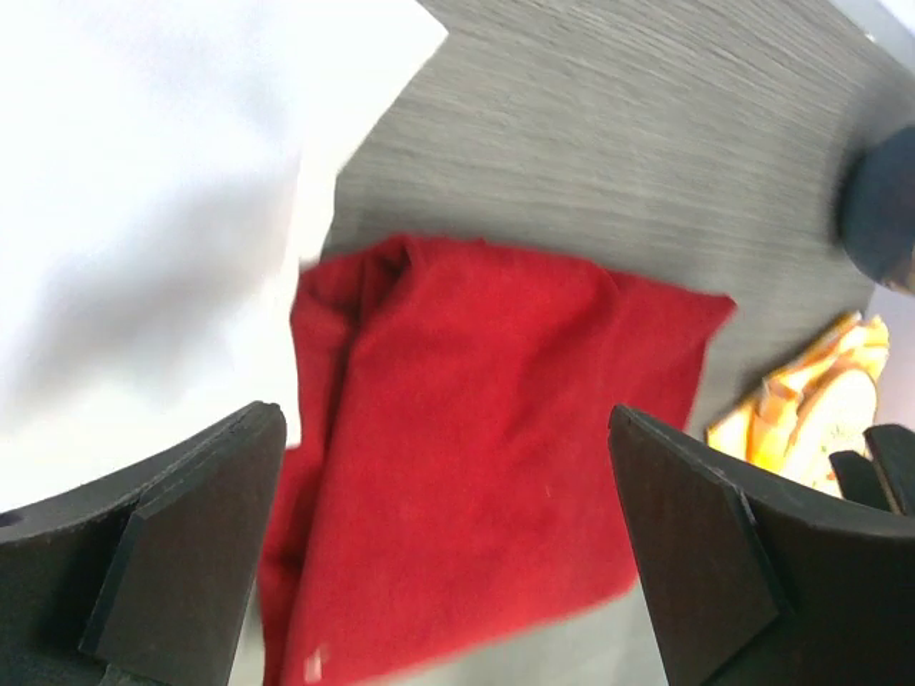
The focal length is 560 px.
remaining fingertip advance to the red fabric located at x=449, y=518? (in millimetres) 22 millimetres
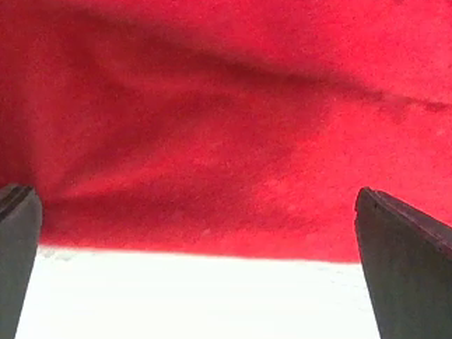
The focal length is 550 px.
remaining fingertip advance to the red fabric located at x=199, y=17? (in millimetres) 36 millimetres
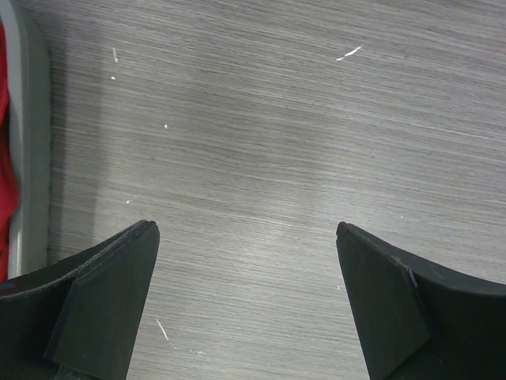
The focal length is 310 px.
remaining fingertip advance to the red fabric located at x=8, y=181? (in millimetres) 47 millimetres
